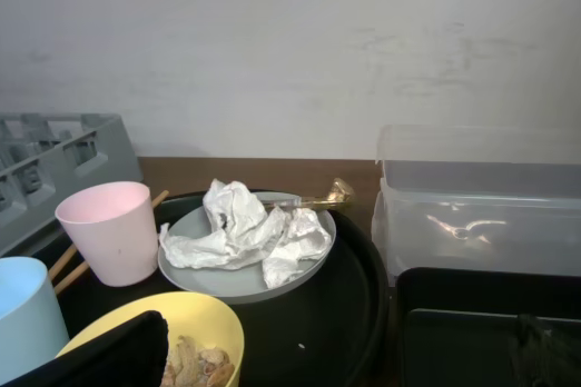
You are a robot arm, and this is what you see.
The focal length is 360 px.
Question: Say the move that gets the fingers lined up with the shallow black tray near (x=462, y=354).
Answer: right: 97mm; down: 153mm

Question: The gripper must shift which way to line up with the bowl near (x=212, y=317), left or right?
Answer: left

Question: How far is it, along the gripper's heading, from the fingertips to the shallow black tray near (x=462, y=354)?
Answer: 133mm

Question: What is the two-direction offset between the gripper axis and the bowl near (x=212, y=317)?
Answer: left: 91mm; down: 115mm

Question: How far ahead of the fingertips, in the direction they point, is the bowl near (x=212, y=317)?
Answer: 130mm

